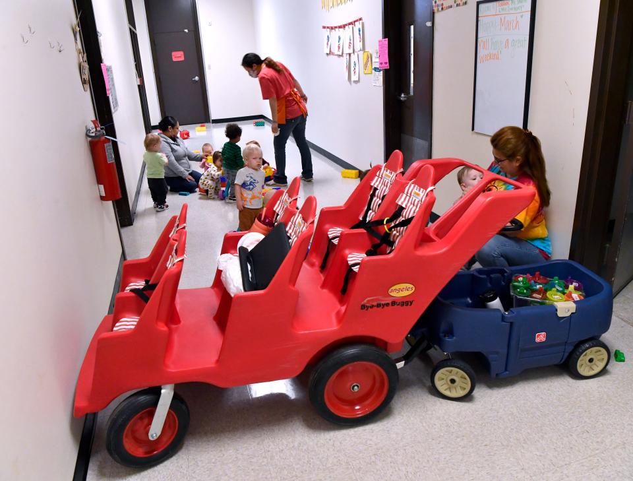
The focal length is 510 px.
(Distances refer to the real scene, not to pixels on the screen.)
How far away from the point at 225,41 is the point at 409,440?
36.7 ft

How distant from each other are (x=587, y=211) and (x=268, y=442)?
6.46ft

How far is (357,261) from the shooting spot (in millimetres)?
2166

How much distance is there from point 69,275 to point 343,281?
3.98 feet

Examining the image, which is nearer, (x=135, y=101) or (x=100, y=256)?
(x=100, y=256)

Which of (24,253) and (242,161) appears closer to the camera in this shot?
(24,253)

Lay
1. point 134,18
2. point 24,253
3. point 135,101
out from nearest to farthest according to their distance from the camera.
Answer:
point 24,253 → point 135,101 → point 134,18

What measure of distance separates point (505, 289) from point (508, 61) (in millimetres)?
1471

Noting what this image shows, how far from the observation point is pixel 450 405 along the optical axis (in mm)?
2236

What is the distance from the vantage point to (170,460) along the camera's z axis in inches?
78.9

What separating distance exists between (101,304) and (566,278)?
8.17ft

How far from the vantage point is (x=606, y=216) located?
2.71m

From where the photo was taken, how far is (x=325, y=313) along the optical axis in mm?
2135

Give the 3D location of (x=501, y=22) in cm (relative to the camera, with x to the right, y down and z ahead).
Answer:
(114, -134, 315)

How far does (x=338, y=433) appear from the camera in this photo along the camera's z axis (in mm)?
2115

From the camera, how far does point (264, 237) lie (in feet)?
7.29

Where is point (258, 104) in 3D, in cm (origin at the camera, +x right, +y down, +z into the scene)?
(-138, -320, 1209)

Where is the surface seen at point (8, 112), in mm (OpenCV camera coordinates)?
(-1091, -453, 1814)

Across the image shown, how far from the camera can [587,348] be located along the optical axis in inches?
90.0

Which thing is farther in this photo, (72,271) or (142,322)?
(72,271)

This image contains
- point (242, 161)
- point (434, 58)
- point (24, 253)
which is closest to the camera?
point (24, 253)

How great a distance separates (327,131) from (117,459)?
5.92m

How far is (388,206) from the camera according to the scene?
2402 mm
